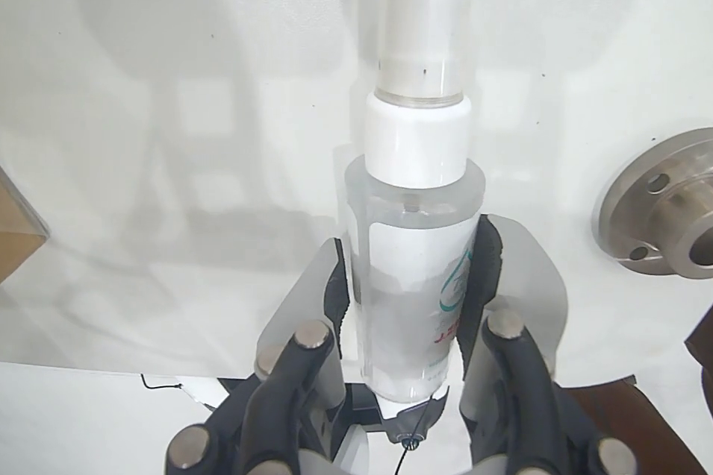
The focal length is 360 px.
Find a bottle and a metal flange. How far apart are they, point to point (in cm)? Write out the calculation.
Bottle: pixel (415, 191), depth ≈ 8.7 cm
Metal flange: pixel (687, 210), depth ≈ 10.3 cm
Difference across the image ≈ 8.4 cm
Depth difference = 10.3 − 8.7 = 1.6 cm
Straight-line distance = √(difference across the image² + depth difference²) = √(8.4² + 1.6²) = 8.6 cm
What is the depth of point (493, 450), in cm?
7.2
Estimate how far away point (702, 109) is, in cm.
10.0
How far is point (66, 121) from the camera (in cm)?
11.4
